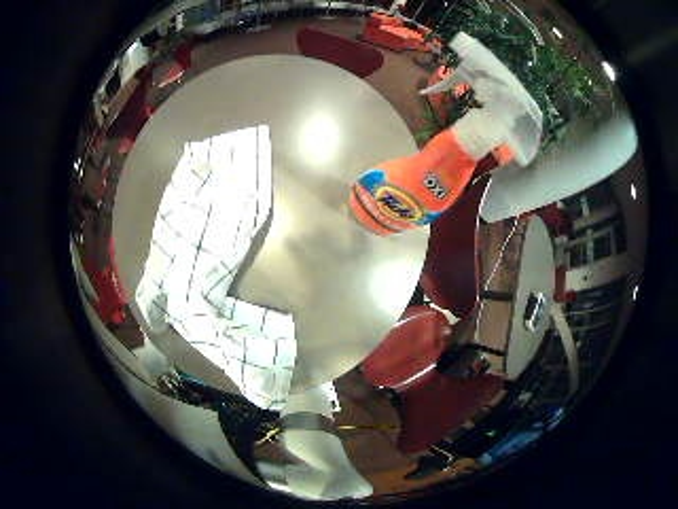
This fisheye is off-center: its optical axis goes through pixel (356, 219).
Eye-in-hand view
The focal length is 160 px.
Question: camera to the spot at pixel (454, 340) distance pls
Answer: 47.0 inches.

Question: camera to the spot at pixel (348, 225) distance pls
Answer: 11.4 inches.

Question: camera to the spot at pixel (272, 268) distance pls
Answer: 9.3 inches.

Question: camera to the spot at pixel (460, 221) distance pls
Answer: 18.8 inches.

Question: camera to the spot at pixel (340, 338) distance pls
Answer: 9.1 inches.

Question: camera to the spot at pixel (274, 319) distance pls
Answer: 7.8 inches.

Question: i need the depth for the spot at pixel (367, 293)
Answer: 10.5 inches.

Question: Based on this photo, what's the distance between the spot at pixel (272, 268) and the spot at pixel (274, 319)?
Answer: 3.3 inches.

